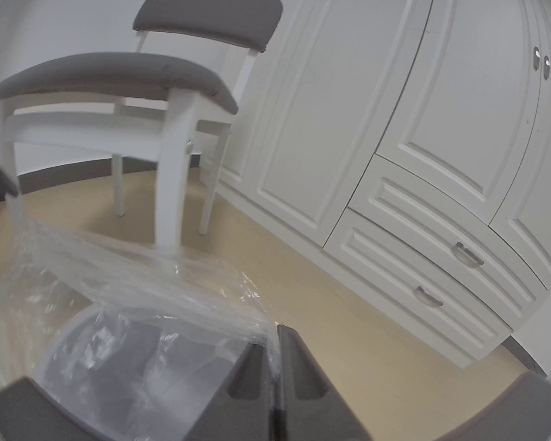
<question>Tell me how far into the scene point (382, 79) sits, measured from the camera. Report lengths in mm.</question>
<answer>414 millimeters</answer>
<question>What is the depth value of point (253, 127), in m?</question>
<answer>0.712 meters</answer>
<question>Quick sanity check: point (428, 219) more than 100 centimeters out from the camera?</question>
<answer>no</answer>
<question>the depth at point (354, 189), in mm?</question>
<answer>543 millimeters</answer>
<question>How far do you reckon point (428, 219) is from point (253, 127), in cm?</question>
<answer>70.6 centimeters</answer>
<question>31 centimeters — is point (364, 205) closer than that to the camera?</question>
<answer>no</answer>
